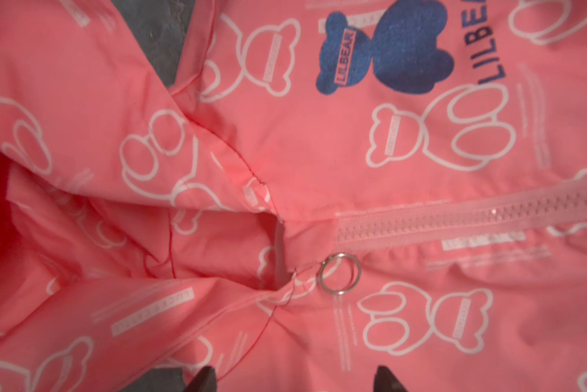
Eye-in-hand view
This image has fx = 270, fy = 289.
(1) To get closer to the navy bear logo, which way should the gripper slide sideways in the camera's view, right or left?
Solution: right
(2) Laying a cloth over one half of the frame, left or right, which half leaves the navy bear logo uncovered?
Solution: left
